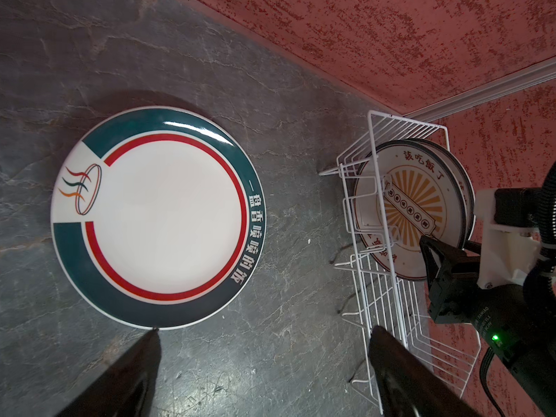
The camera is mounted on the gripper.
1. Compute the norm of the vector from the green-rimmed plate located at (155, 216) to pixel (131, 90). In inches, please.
4.8 inches.
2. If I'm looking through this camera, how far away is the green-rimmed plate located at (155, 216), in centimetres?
22.9 centimetres.
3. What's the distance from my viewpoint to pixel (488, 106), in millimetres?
621 millimetres.
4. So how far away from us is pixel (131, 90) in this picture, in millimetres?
228 millimetres.
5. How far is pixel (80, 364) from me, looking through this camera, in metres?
0.184 metres.
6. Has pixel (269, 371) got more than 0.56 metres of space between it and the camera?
No.
